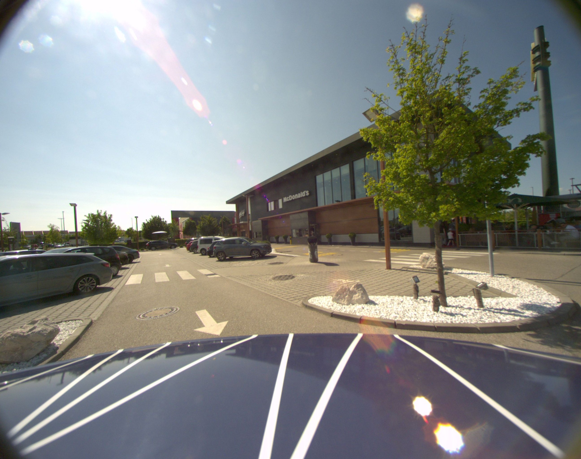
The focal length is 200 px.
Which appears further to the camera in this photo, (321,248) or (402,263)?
(321,248)

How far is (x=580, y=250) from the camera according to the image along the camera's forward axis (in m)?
9.03

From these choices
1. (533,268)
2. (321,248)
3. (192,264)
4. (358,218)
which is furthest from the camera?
(321,248)

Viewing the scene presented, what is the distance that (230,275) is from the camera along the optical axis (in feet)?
32.5

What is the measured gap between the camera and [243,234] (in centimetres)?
4304

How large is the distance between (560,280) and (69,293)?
14.2 meters

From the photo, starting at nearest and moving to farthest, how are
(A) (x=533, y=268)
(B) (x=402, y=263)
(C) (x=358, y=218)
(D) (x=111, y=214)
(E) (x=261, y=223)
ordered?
(A) (x=533, y=268) < (B) (x=402, y=263) < (C) (x=358, y=218) < (D) (x=111, y=214) < (E) (x=261, y=223)

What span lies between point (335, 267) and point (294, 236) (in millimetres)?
16164

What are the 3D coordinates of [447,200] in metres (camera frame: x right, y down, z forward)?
(2.73, -0.54, 3.57)

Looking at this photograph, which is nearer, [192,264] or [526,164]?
[526,164]

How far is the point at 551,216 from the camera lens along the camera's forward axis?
16.8 meters

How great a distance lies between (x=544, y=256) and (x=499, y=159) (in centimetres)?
1012

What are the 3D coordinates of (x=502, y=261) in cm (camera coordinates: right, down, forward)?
(886, 125, 858)

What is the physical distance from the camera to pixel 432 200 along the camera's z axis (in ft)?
12.1

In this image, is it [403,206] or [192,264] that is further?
[192,264]

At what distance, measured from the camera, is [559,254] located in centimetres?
922

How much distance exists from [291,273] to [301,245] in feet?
50.5

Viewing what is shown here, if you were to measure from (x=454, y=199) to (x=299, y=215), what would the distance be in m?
20.9

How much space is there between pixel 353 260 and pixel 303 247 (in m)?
10.1

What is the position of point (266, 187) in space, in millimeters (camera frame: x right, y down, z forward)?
(-3855, -6738, 30935)

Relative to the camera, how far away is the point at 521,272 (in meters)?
6.63

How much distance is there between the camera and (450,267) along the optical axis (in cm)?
797

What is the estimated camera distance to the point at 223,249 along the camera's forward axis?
1476 cm
